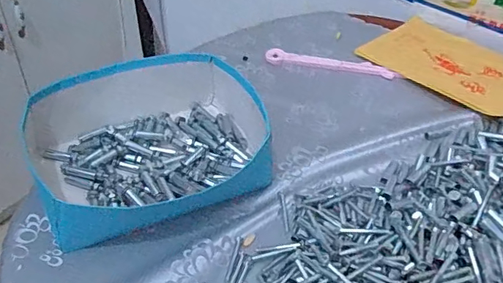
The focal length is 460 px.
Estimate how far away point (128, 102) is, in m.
0.582
